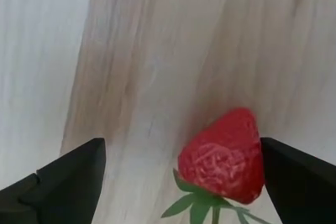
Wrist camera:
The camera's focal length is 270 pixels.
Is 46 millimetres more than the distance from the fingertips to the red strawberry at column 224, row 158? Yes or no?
yes
